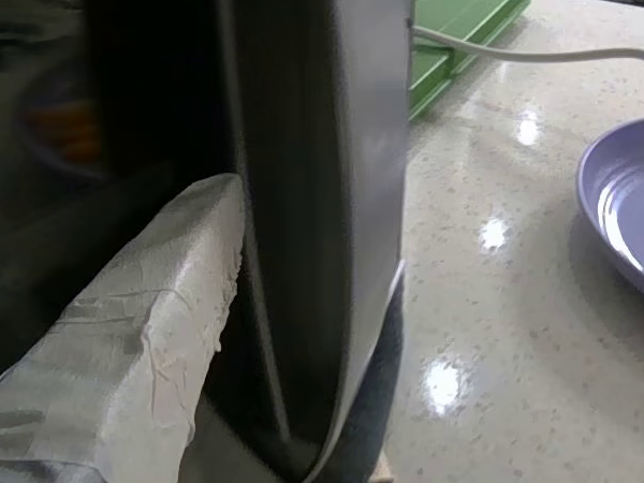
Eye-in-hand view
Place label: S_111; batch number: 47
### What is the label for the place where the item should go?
The place label is S_111.

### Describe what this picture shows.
A pale, wrapped gripper finger is in front of a dark, glossy appliance with a grey side, on a speckled countertop with a purple dish at the right and a green object and a light cable behind.

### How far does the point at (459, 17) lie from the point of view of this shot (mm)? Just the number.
514

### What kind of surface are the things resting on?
A shiny, pale speckled countertop

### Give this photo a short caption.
Gripper beside a dark appliance on a counter

